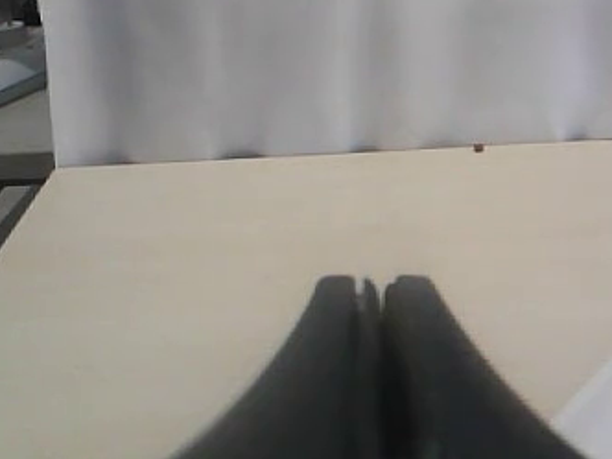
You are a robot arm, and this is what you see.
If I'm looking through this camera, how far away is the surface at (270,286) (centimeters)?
I'd estimate 54.6 centimeters.
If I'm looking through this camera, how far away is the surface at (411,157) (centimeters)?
I'd estimate 67.8 centimeters.
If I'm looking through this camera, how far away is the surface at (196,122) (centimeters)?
I'd estimate 69.5 centimeters.
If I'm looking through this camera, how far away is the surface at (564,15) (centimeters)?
I'd estimate 63.2 centimeters.
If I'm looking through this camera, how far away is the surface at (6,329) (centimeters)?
I'd estimate 54.1 centimeters.
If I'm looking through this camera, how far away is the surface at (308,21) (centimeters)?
I'd estimate 64.7 centimeters.
